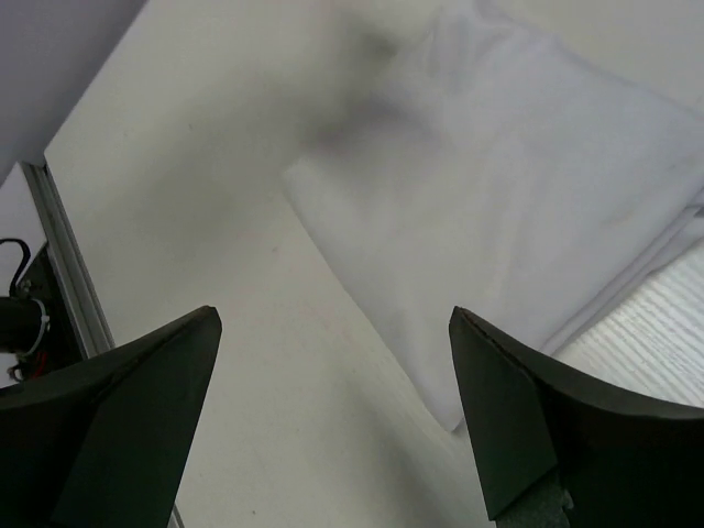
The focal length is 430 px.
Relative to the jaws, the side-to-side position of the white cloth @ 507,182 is 10.6 cm to the right.
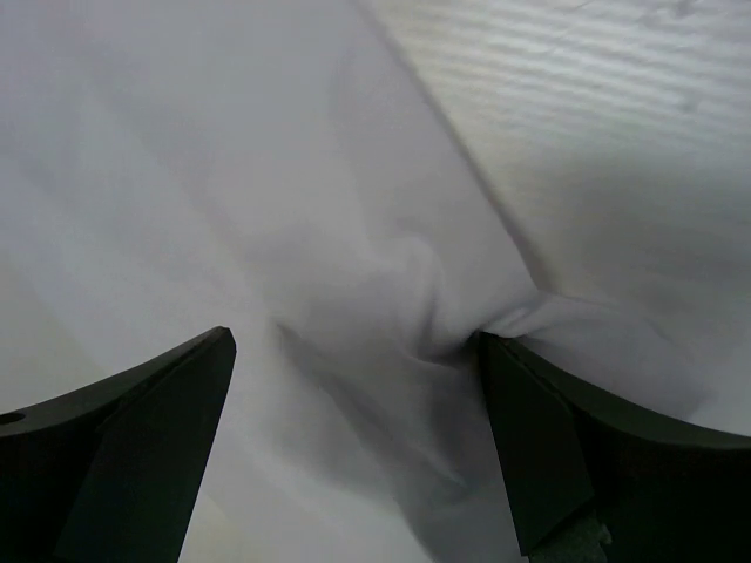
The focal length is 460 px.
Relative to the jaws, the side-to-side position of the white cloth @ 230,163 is 4.9 cm to the left.
